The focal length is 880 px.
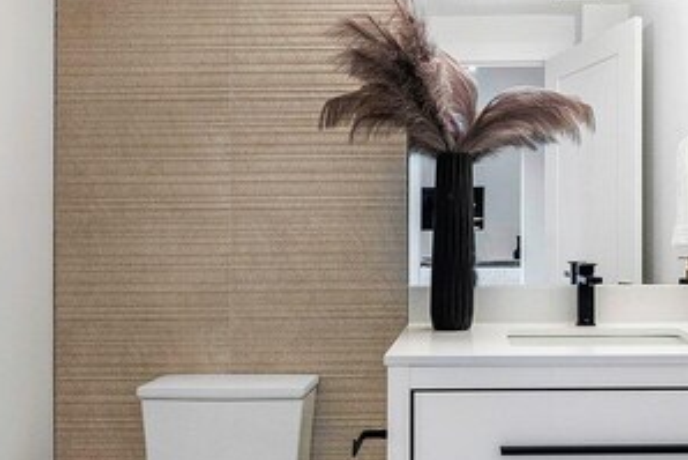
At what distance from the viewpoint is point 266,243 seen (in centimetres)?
244

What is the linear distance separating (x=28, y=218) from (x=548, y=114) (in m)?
1.35

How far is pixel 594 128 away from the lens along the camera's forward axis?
224cm

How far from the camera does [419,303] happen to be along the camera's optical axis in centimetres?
240

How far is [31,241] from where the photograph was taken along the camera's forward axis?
7.81 feet

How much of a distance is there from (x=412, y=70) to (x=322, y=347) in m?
0.79

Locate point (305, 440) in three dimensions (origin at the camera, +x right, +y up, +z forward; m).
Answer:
(-0.09, -0.54, 2.28)

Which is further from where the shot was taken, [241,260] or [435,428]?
[241,260]

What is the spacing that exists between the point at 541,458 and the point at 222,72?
1.38 metres

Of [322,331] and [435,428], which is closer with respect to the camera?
[435,428]

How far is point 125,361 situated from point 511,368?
123 centimetres

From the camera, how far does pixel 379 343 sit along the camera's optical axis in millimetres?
2406

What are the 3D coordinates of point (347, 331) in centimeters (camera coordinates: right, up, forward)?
(1, -28, 241)

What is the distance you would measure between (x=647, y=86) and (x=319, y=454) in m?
1.31

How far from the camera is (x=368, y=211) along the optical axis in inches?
95.0

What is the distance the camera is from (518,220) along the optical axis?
2.28 m

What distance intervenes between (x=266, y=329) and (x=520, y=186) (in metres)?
0.79

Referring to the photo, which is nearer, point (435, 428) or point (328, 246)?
point (435, 428)

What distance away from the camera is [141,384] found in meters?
2.47

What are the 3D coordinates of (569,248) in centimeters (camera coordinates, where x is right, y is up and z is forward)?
(59, -5, 228)

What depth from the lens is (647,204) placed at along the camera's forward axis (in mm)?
2247
